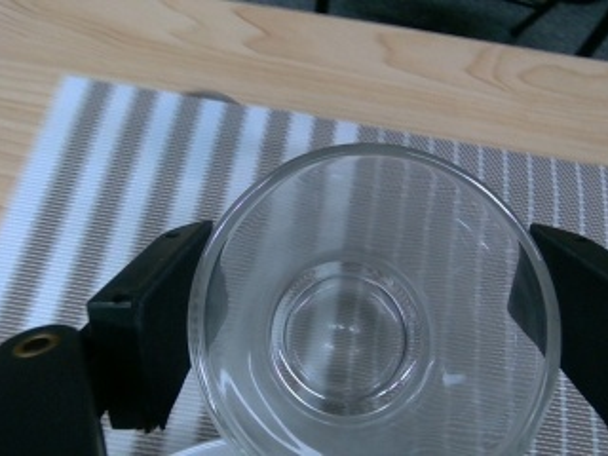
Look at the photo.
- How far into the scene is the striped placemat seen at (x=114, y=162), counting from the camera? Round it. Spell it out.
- Twenty centimetres
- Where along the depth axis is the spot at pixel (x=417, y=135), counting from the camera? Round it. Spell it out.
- Twenty-one centimetres
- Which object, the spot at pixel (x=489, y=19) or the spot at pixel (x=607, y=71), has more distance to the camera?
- The spot at pixel (x=489, y=19)
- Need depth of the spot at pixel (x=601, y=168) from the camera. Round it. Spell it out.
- Twenty centimetres
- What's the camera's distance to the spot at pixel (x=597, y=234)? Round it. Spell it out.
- Nineteen centimetres
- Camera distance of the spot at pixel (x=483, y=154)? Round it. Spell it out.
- Twenty centimetres
